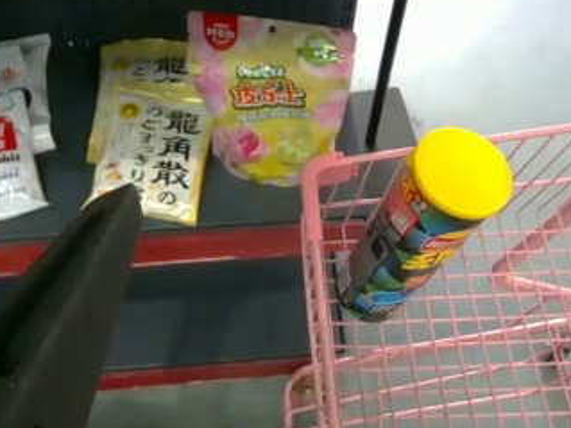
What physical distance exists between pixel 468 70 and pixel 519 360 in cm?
82.8

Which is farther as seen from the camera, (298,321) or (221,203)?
(298,321)

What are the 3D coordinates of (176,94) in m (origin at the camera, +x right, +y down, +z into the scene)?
(-0.138, -0.148, 0.748)

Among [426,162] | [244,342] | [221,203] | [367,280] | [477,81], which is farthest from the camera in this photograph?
[477,81]

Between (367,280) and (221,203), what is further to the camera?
(221,203)

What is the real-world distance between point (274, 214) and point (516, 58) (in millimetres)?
1184

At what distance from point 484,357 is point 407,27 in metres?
0.958

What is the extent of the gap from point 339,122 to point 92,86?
13.48 inches

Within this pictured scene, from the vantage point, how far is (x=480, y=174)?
362mm

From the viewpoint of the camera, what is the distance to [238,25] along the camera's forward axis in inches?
23.09

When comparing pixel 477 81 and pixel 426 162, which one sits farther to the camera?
pixel 477 81

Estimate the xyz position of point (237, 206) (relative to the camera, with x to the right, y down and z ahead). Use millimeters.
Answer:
(-58, -6, 697)

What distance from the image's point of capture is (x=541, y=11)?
1665mm

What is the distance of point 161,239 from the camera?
685 millimetres

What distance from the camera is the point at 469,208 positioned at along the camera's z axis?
1.148 feet

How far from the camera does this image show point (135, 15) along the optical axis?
0.777 m

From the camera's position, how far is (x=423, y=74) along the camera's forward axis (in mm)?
1568

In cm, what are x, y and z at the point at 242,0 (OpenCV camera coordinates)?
(-5.6, -27.1, 76.4)

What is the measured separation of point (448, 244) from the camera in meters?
0.388

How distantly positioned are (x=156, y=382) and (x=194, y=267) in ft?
0.689

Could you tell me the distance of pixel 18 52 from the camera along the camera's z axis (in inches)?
28.71

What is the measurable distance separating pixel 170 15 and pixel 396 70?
912mm

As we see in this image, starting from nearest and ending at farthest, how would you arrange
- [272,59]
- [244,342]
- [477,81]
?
1. [272,59]
2. [244,342]
3. [477,81]
